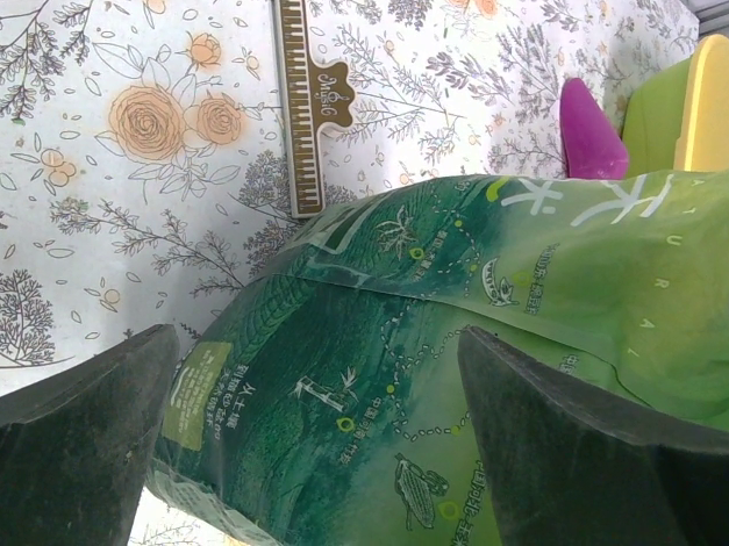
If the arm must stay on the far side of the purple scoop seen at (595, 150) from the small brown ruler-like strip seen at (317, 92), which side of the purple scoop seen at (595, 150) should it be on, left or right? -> right
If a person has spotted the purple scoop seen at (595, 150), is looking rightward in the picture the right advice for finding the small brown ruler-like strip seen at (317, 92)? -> no
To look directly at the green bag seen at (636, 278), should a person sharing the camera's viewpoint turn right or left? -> right
